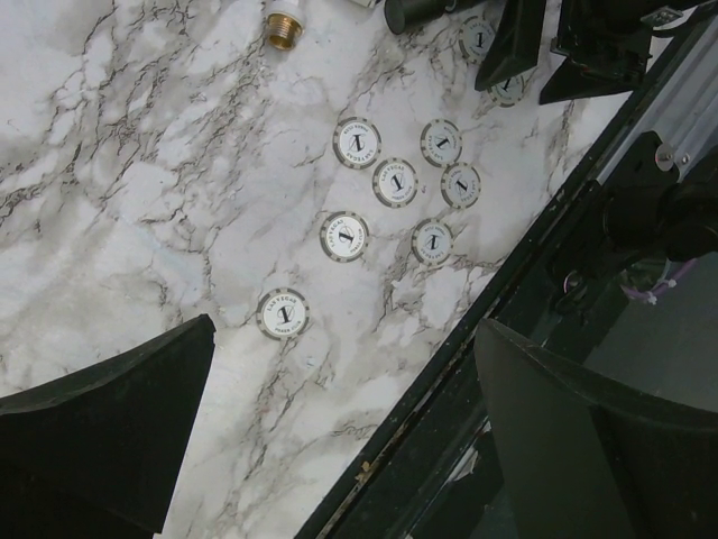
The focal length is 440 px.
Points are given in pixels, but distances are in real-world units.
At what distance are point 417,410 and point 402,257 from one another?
13.7 centimetres

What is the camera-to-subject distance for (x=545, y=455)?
0.095m

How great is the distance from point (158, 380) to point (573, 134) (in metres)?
0.443

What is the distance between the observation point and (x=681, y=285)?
1.651ft

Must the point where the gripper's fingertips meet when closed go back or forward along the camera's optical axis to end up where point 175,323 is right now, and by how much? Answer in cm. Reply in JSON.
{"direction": "forward", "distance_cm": 15.7}

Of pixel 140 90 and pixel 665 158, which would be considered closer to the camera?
pixel 140 90

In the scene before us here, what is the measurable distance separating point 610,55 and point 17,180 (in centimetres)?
39.9

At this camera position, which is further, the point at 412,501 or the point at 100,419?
the point at 412,501

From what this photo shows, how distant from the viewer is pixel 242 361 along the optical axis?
327 mm

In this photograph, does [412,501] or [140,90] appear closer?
[140,90]

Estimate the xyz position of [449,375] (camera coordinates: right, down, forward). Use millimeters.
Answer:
(79, 92, 400)

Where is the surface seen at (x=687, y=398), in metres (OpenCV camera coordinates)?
(0.386, 0.146, 0.516)

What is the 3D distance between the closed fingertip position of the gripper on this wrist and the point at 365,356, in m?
0.221

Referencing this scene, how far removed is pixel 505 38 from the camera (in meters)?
0.337

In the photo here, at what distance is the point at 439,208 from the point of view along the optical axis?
378 millimetres

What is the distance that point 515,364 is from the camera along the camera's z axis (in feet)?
0.369

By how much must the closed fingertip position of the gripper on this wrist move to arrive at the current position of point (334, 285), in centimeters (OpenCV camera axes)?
(-1.5, -1.0, 20.0)

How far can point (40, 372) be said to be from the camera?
0.279 m

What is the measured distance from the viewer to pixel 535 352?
0.110 meters

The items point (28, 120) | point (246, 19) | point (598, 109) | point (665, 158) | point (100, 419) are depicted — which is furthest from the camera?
point (665, 158)

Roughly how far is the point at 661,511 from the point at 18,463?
0.095 meters

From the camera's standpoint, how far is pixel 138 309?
0.297m

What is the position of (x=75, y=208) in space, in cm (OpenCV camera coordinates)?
(-18.3, -4.2, 27.8)

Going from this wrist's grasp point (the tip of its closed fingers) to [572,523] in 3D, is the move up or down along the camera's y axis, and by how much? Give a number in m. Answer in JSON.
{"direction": "down", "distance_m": 0.029}

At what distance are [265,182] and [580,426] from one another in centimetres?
28.2

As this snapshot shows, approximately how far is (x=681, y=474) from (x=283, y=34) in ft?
1.051

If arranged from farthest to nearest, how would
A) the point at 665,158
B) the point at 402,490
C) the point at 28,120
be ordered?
the point at 665,158
the point at 402,490
the point at 28,120
